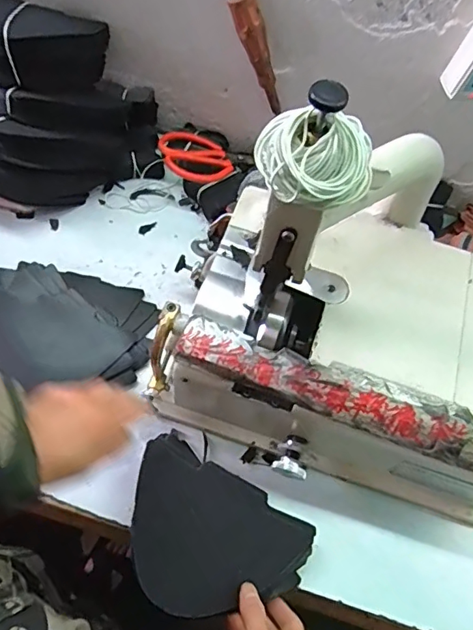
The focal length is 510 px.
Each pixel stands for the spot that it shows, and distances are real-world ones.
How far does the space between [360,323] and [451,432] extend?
0.411ft

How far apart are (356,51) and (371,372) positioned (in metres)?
0.371

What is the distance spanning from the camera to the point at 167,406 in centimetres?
55.1

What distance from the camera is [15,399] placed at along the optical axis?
0.368m

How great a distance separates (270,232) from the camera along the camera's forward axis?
1.252 ft

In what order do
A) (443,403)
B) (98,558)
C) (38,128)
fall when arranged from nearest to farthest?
(443,403) < (38,128) < (98,558)

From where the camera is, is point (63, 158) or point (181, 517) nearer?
point (181, 517)

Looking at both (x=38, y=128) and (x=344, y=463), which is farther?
(x=38, y=128)

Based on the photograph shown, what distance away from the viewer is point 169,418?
0.556 metres

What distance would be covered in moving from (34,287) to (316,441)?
1.234 feet

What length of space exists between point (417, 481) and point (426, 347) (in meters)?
0.143

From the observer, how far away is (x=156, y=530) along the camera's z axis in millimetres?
507

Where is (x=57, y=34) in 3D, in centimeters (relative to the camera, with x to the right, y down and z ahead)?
(-20.4, -32.1, 57.7)

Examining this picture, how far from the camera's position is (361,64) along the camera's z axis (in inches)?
22.99

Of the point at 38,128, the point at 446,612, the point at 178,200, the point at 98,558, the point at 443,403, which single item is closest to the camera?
the point at 443,403

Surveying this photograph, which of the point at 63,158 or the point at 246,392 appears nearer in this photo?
the point at 246,392

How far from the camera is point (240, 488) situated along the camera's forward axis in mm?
514

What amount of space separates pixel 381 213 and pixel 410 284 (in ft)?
0.285

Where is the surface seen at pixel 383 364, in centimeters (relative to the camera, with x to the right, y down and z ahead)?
(13.6, 4.6, 46.6)

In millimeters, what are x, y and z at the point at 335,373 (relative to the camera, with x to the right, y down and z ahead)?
(89, 53, 457)

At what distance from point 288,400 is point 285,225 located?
17.0 cm

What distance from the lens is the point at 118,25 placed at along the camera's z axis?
2.090 ft

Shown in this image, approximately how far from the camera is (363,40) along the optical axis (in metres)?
0.563
